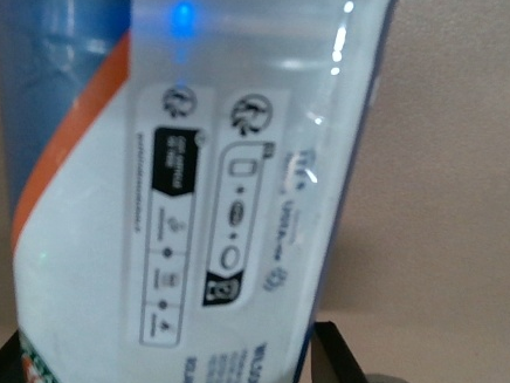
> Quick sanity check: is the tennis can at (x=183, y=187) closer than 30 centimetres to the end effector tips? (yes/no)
yes
